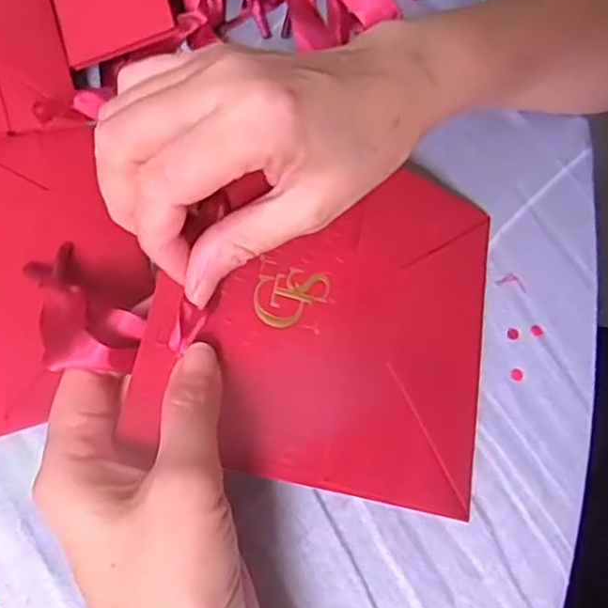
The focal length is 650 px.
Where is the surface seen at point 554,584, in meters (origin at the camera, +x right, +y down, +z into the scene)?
(0.098, 0.109, 0.251)

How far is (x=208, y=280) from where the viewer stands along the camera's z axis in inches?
9.17

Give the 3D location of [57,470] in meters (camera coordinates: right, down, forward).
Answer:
(-0.077, 0.052, 0.202)

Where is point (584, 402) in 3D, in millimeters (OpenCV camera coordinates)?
(120, 42, 276)

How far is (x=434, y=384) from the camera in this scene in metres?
0.260

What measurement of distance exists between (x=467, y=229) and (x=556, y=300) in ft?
0.169

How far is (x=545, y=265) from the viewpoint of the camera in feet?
0.987

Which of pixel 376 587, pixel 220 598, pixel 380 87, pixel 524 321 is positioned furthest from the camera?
pixel 524 321

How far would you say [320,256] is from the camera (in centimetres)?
26.6

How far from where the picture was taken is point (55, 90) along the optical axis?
0.312 m

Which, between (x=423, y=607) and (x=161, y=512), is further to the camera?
(x=423, y=607)

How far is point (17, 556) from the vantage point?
0.253 m

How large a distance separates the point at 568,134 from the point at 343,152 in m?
0.160

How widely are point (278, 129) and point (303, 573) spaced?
16.9 centimetres

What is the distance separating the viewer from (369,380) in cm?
25.2

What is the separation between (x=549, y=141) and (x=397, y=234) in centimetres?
10.9

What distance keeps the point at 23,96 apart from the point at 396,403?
22.4 centimetres

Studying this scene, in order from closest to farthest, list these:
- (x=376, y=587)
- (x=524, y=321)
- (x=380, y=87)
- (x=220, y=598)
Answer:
(x=220, y=598), (x=380, y=87), (x=376, y=587), (x=524, y=321)

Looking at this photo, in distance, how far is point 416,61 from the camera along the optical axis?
0.243 meters

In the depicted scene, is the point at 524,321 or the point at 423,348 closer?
the point at 423,348

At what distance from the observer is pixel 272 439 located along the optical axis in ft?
0.780

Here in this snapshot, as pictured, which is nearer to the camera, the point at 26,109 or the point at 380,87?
the point at 380,87
